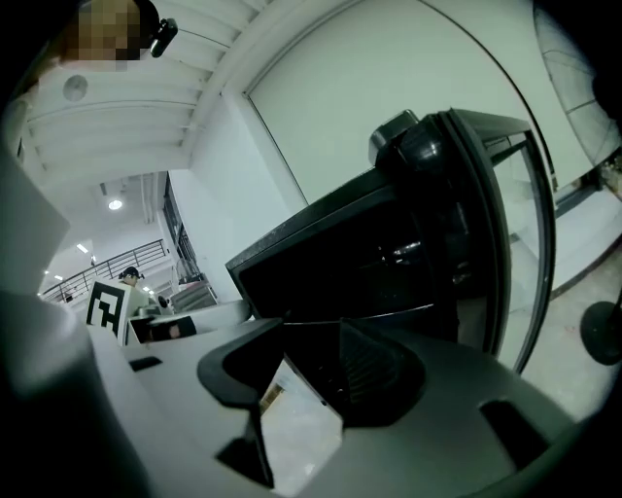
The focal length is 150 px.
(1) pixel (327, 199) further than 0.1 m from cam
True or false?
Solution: true
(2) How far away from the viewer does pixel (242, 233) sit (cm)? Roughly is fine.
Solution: Estimated at 131 cm.
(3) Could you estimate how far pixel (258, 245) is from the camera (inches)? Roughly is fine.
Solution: About 9 in.
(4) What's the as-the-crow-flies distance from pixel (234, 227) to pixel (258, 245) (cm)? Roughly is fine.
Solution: Close to 132 cm.
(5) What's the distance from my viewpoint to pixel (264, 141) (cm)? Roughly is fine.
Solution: Around 99 cm.
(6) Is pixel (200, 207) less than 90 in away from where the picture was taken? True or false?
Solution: true
